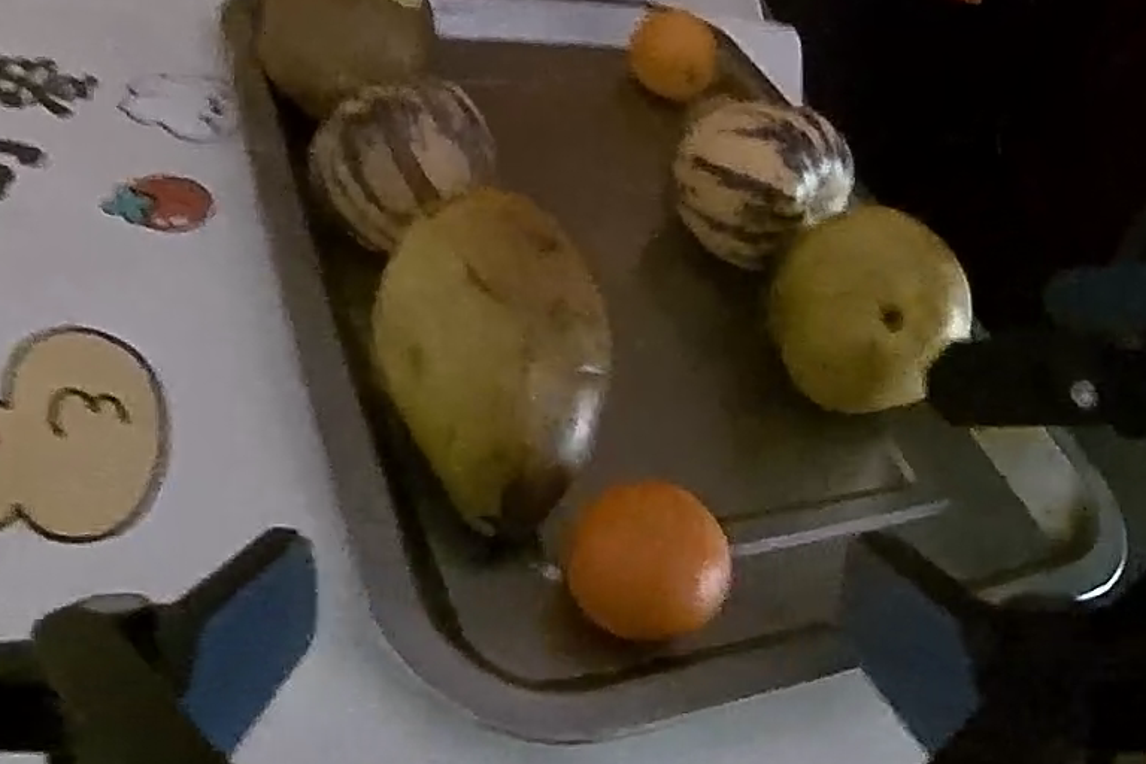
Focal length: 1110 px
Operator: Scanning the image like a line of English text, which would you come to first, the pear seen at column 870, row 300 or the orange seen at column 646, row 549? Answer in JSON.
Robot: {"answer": "the orange"}
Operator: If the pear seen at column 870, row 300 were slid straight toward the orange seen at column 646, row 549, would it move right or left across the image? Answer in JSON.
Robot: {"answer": "left"}
